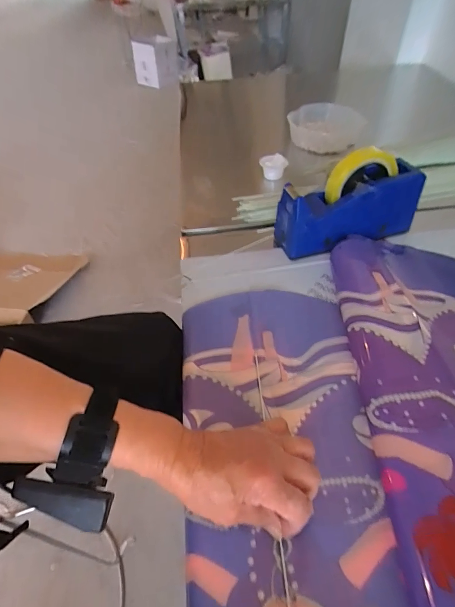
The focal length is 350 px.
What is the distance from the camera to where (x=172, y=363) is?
40.8 cm

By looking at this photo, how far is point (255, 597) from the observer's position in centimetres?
26.6

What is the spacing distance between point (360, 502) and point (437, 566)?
0.214 feet

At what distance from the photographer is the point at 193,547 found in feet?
0.95

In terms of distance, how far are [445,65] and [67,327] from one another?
1527 millimetres

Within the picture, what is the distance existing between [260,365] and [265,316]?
0.09m

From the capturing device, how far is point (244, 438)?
299mm

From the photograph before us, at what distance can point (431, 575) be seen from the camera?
252 mm

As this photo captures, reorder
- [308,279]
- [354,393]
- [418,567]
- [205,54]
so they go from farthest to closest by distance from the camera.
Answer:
1. [205,54]
2. [308,279]
3. [354,393]
4. [418,567]

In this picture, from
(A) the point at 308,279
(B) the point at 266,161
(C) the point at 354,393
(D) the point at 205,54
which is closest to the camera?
(C) the point at 354,393

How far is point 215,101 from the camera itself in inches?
46.74

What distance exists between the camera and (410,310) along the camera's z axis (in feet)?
1.34

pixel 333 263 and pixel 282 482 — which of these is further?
pixel 333 263

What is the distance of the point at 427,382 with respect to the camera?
346 millimetres

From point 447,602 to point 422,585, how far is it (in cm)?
1.6

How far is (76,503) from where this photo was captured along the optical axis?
10.09 inches

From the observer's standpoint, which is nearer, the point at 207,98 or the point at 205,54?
the point at 207,98

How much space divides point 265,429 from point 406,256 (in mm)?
354

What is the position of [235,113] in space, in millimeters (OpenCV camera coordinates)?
(29, -675, 1241)

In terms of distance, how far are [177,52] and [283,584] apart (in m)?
2.72

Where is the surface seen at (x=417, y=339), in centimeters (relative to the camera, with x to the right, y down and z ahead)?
(20.6, 3.9, 38.0)

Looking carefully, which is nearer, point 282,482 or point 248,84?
point 282,482

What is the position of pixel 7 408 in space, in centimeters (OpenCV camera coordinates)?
(-15.1, 7.2, 23.9)
